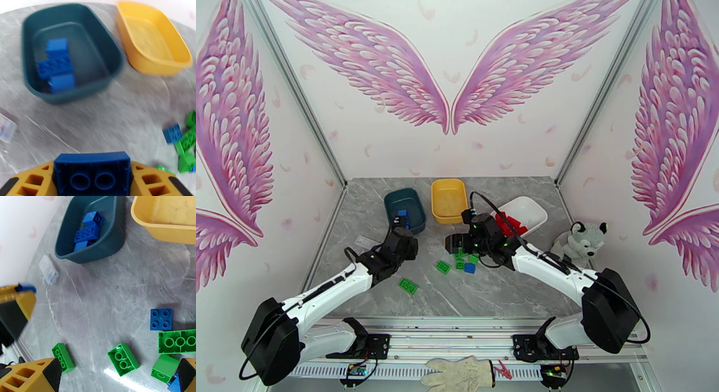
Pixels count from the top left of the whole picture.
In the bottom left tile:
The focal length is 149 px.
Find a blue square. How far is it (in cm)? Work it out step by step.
Location: (161, 319)
Edge pixels: (161, 308), (161, 330)
Apparent span = 330 - 308 = 22 px
Real span ~ 3.1 cm
Depth = focal length * real span / apparent span = 149 * 3.1 / 22 = 21.0 cm
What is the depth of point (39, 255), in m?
0.487
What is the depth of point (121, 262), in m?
0.282
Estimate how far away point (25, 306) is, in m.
0.160
